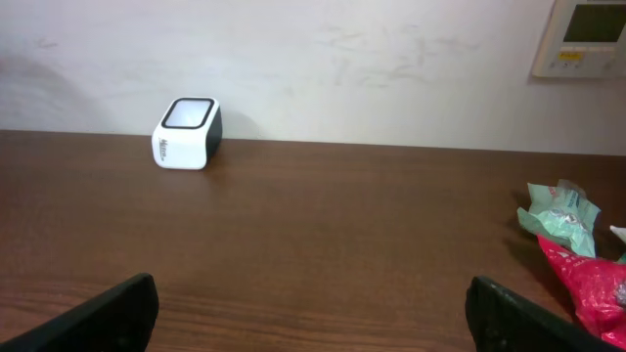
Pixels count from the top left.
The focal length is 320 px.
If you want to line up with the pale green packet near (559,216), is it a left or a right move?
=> right
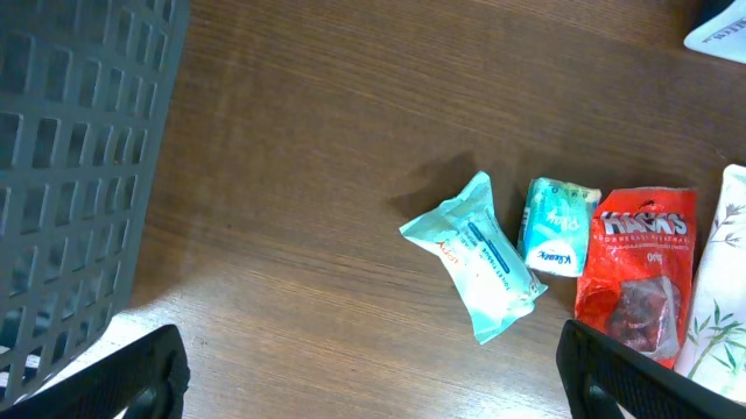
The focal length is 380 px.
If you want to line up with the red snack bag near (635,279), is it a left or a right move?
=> right
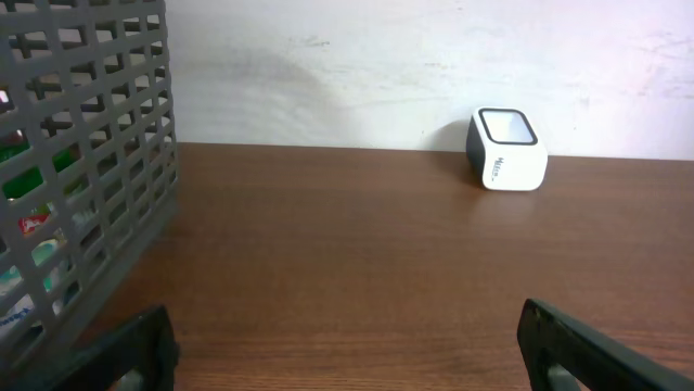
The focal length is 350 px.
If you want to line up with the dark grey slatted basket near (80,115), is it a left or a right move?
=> left
